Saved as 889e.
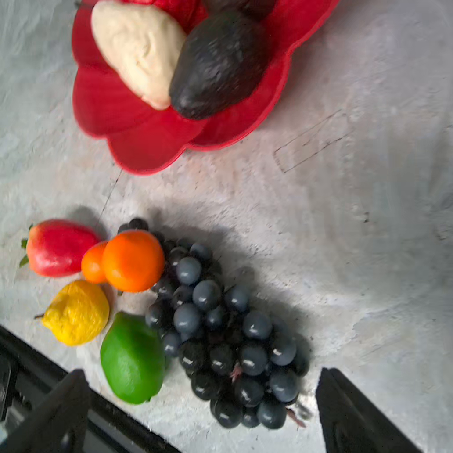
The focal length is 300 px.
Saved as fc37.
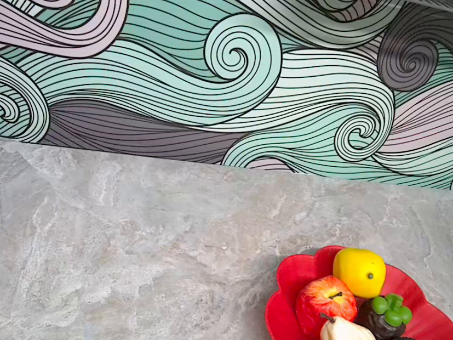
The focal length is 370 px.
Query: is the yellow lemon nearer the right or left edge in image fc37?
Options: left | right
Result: right
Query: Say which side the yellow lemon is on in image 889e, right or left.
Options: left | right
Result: left
